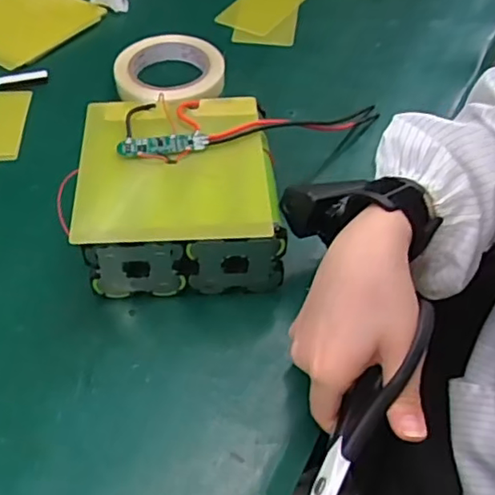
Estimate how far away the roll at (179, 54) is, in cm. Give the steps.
Endpoints: (113, 71), (225, 64)
Actual span ≈ 11.7 cm
Apparent span = √((225 − 113)² + (71 − 64)²) = 112 px
Focal length ≈ 600 px
Depth = focal length × actual span ÷ apparent span = 600 × 11.7 ÷ 112 = 62.7 cm
